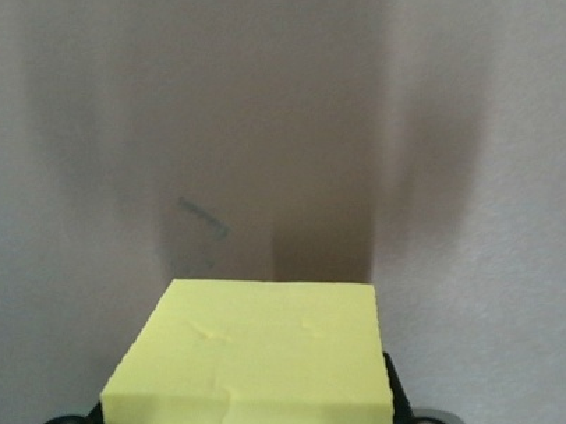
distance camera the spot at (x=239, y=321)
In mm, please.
143 millimeters

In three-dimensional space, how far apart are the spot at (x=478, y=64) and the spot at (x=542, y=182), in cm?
4.1 centimeters

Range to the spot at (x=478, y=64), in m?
0.155 meters

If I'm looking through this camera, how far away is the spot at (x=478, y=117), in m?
0.160 meters

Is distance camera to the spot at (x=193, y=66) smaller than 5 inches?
Nope

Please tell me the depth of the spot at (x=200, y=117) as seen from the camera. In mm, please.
176 millimeters

